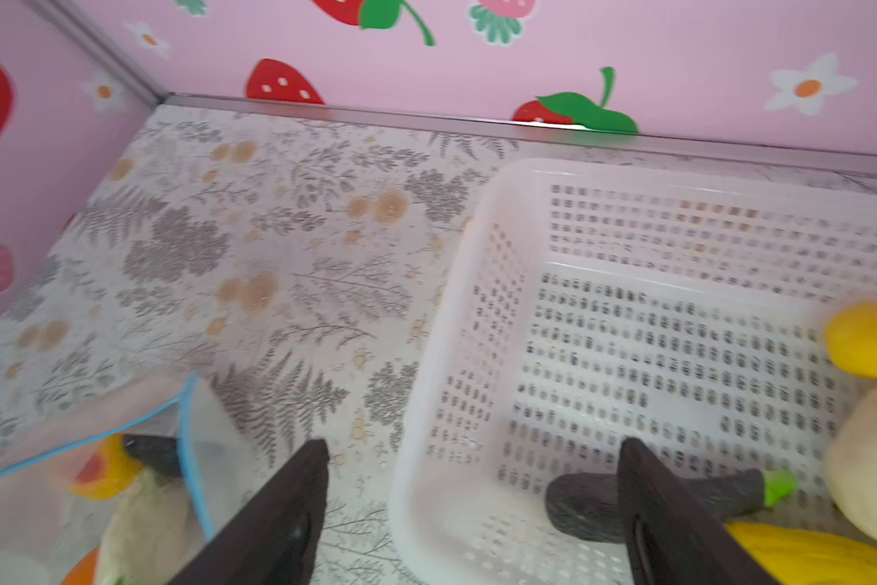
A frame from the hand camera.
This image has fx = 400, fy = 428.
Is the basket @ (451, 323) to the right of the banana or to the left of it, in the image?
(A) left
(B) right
A
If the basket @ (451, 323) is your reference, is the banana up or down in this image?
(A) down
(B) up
A
